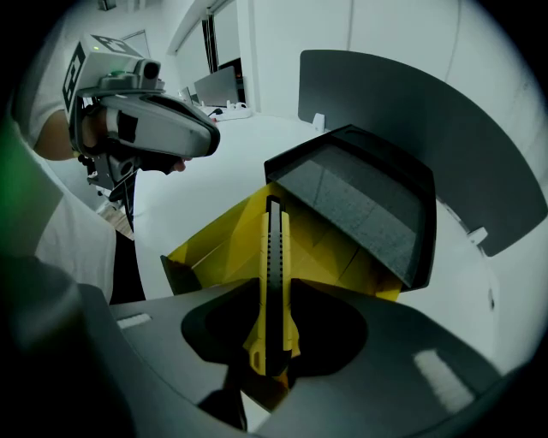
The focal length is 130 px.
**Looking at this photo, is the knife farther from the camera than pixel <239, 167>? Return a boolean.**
False

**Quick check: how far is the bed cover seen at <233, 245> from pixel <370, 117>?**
I don't see the bed cover anywhere in the frame.

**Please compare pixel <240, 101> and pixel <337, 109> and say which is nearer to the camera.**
Pixel <337, 109>

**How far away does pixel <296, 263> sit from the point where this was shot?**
15.2 centimetres

